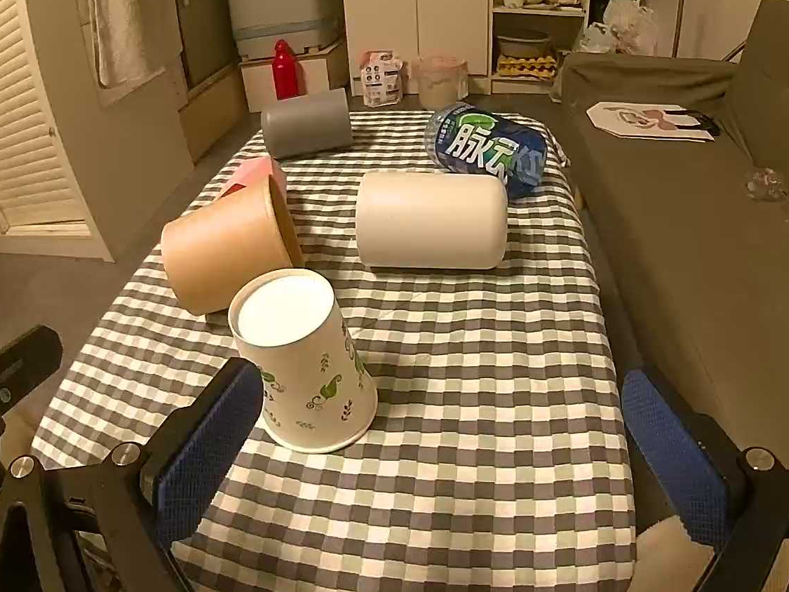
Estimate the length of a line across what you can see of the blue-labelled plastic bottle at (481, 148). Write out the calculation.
Actual span ~ 11.8 cm
Edges: (427, 129), (544, 171)
Span in the image = sqrt((544 - 427)**2 + (171 - 129)**2) = 124 px
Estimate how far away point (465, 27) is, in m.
1.844
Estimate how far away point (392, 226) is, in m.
0.285
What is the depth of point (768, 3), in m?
0.800
